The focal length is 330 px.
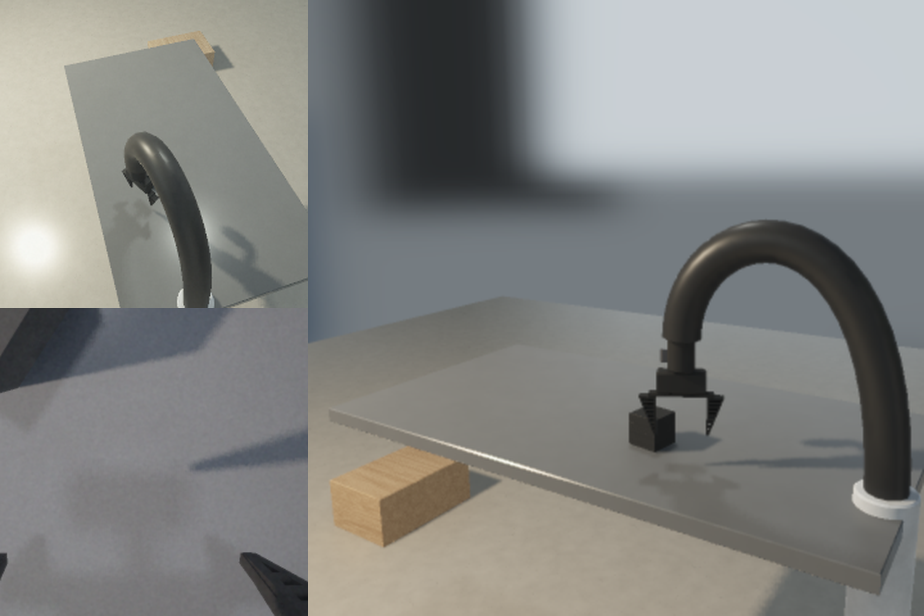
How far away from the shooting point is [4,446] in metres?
0.15

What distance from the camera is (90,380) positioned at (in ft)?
0.49

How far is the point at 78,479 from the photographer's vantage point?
160mm

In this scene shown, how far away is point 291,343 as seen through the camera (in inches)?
6.33

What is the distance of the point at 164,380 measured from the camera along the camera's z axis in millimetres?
154

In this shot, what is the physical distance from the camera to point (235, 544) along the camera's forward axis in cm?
18.6

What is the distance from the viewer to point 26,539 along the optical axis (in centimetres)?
16.4

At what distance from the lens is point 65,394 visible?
0.15 m

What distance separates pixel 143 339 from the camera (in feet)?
0.48
